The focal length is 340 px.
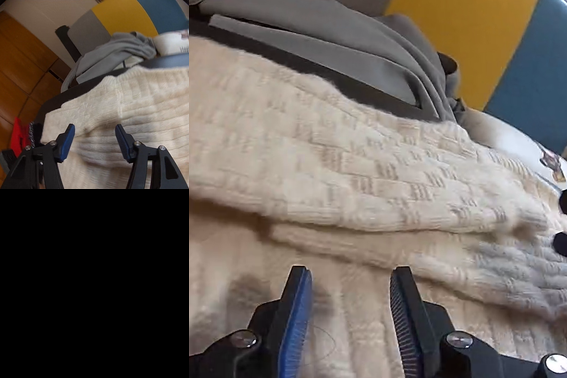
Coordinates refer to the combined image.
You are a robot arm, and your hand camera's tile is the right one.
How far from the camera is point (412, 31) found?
72.9 centimetres

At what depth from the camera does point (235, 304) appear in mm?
124

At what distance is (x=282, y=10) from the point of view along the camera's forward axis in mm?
560

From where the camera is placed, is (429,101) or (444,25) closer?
(429,101)

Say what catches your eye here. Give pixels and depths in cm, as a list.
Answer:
- cream knit sweater (303,143): 17.9 cm
- crumpled grey garment (336,35): 58.7 cm

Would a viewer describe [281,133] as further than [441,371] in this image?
Yes

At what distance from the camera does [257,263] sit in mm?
143

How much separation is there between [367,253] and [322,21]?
563mm

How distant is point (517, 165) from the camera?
0.348 metres

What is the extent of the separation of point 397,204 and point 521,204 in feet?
0.460

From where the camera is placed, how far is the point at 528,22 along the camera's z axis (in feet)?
2.648

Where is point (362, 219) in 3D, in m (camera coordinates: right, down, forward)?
(-0.007, 0.015, 0.162)

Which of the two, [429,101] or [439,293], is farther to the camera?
[429,101]

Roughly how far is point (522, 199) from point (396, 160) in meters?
0.136

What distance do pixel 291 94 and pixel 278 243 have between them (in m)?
0.098

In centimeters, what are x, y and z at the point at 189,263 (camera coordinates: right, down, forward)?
(-8.2, 3.3, 12.7)

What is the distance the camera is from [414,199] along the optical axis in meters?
0.193

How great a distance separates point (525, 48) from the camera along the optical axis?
0.841m
